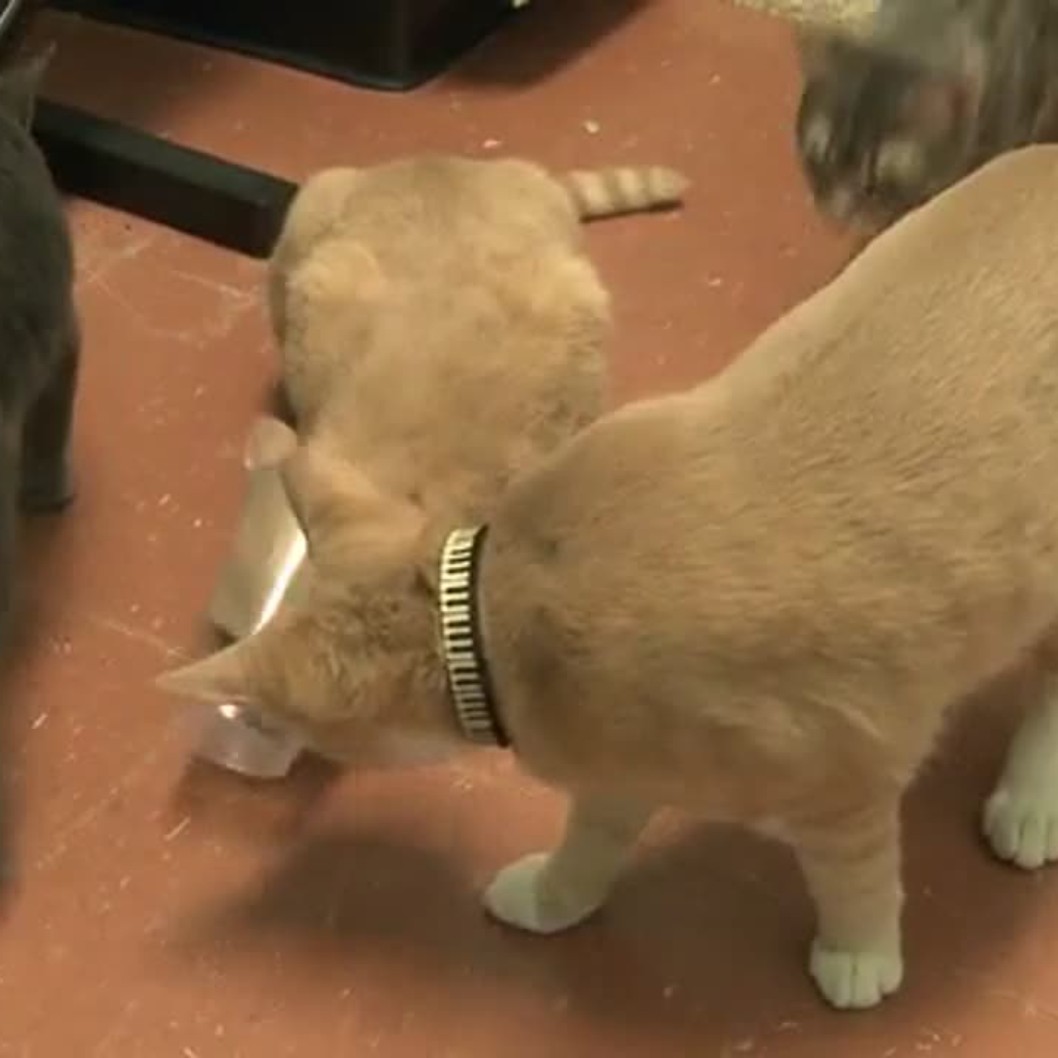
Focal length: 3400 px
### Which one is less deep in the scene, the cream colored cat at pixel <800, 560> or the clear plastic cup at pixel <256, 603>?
the cream colored cat

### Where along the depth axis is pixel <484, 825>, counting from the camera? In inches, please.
roughly 59.4 inches

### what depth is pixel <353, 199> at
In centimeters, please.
roughly 160.1 centimeters

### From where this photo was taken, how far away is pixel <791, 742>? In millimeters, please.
roughly 1280 millimeters

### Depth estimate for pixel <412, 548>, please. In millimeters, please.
roughly 1304 millimeters

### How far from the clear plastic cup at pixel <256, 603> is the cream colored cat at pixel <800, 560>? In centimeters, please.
roughly 35.7 centimeters

